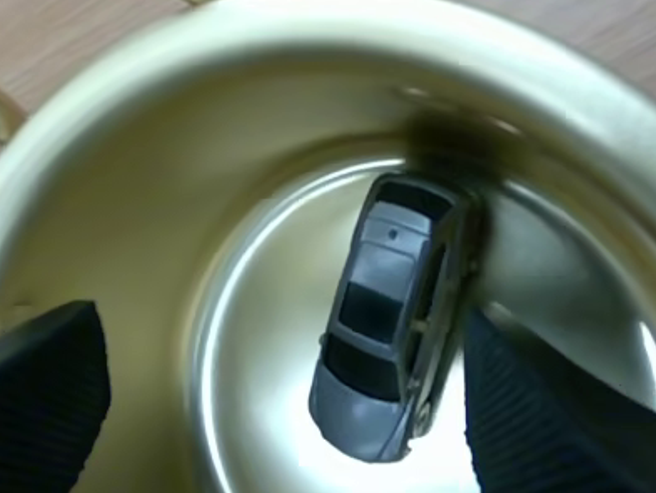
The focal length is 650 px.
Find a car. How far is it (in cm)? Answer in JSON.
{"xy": [409, 263], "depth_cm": 13.1}
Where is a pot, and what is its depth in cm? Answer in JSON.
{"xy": [182, 191], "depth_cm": 14.7}
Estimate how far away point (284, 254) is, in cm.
16.9
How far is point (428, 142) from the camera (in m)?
0.15
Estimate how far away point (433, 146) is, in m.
0.15
